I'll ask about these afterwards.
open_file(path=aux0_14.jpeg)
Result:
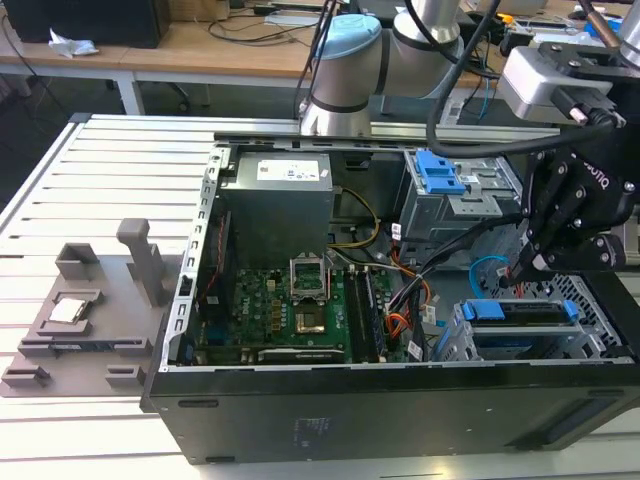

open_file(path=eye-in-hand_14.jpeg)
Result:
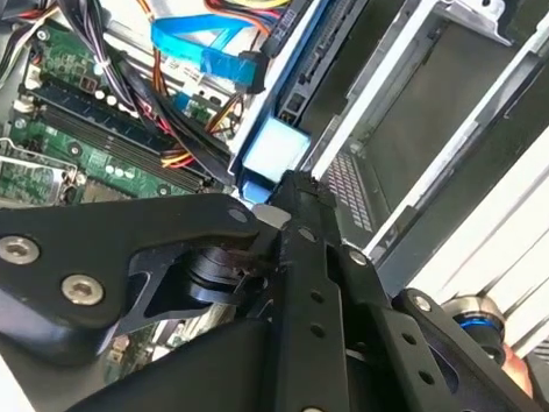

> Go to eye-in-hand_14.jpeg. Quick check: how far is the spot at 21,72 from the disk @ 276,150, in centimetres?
24.0
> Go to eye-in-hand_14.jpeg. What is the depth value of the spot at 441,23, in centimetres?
32.4
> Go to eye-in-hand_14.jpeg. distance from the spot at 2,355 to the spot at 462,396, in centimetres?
9.1
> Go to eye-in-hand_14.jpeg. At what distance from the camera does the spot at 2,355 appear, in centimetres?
6.3
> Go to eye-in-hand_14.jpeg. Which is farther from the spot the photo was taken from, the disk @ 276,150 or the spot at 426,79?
spot at 426,79
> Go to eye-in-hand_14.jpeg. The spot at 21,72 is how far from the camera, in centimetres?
34.0
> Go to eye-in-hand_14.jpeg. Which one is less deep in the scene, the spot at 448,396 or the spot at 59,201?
spot at 448,396
